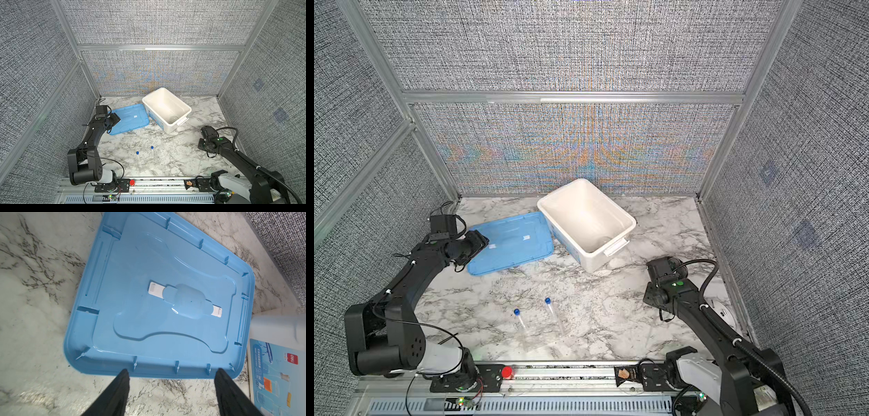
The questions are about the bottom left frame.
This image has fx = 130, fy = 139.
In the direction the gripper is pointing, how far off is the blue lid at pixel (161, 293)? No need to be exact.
0.14 m.
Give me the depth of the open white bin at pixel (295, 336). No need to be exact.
0.23 m.
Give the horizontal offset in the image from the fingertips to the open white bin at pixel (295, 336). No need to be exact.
Right by 0.22 m.
